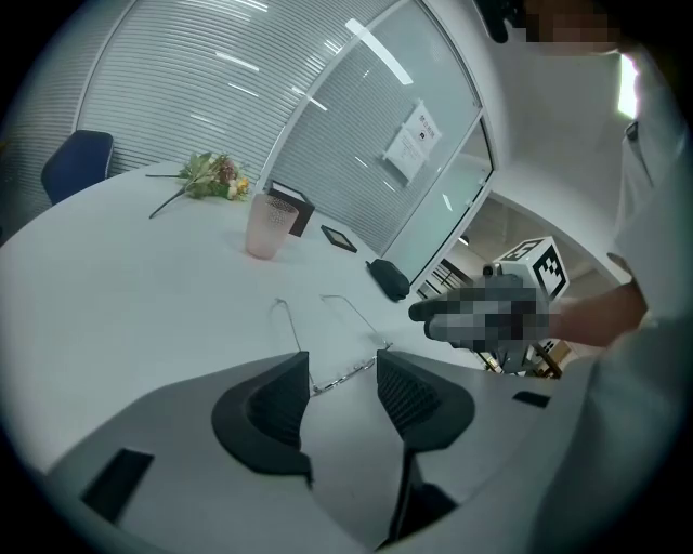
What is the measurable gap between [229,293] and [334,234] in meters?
0.513

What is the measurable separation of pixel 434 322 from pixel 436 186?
1.468 metres

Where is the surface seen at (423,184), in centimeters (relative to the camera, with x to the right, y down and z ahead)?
(62.2, -71.2, 113.0)

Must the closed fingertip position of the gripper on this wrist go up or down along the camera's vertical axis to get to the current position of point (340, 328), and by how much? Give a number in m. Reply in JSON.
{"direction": "down", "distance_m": 0.029}

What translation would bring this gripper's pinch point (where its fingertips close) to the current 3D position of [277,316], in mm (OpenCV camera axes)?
(-93, 0, 83)

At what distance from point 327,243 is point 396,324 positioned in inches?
12.93

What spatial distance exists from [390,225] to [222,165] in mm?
1163

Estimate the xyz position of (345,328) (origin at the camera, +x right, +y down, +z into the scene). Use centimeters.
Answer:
(0.1, 8.4, 24.3)

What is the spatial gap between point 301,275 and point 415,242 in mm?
1596

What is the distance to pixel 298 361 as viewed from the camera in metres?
0.084

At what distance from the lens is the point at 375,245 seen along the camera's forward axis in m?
1.315

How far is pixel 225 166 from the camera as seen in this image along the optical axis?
1.110 ft

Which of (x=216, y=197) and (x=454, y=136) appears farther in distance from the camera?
(x=454, y=136)

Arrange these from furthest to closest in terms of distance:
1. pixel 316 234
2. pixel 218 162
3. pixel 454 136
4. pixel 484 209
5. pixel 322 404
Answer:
pixel 484 209, pixel 454 136, pixel 316 234, pixel 218 162, pixel 322 404

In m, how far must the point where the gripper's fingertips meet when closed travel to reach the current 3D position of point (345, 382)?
0.089

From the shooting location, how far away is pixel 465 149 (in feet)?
3.750

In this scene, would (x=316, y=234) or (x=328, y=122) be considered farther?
(x=328, y=122)

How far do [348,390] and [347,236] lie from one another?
0.698 meters

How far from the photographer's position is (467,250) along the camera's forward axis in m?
4.423

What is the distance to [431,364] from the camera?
66mm

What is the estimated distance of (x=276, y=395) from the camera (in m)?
0.061

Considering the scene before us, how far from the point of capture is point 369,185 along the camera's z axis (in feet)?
3.135

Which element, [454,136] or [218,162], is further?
[454,136]

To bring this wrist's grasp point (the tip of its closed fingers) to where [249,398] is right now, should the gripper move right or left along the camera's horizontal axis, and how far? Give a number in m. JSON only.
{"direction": "left", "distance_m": 0.042}

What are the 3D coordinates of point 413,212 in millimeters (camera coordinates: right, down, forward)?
(568, -518, 1270)

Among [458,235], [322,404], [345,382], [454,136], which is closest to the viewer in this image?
[322,404]

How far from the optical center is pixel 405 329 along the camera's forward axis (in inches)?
13.19
